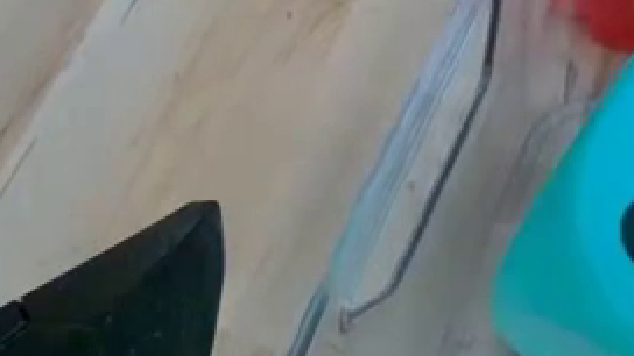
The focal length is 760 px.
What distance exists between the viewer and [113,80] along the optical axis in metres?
0.273

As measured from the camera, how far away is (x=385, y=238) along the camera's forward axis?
235 millimetres

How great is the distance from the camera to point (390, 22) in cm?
26.3

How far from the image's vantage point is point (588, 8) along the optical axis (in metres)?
0.237

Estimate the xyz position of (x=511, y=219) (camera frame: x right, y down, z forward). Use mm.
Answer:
(60, 13, 230)

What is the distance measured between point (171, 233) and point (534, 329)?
0.302 feet

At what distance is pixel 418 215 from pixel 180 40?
0.107 meters

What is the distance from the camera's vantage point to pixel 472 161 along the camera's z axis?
0.786 feet

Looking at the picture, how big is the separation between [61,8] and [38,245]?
9.2cm

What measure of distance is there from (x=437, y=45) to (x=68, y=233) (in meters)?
0.135

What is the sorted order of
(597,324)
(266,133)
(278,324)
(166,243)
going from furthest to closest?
(266,133) → (278,324) → (597,324) → (166,243)

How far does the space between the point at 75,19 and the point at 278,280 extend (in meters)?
0.127

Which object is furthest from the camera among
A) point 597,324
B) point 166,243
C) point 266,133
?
point 266,133

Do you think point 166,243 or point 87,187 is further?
point 87,187

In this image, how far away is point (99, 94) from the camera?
0.892 ft

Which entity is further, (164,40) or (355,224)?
(164,40)

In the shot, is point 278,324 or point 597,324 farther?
point 278,324

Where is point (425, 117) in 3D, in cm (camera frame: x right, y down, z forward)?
(3.6, -2.0, 24.7)

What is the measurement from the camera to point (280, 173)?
24.9 centimetres

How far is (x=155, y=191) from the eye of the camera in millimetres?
254

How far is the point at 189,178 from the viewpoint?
0.833ft

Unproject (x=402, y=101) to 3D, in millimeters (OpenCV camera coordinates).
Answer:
(29, -26, 251)

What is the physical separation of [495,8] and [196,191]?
0.391 feet
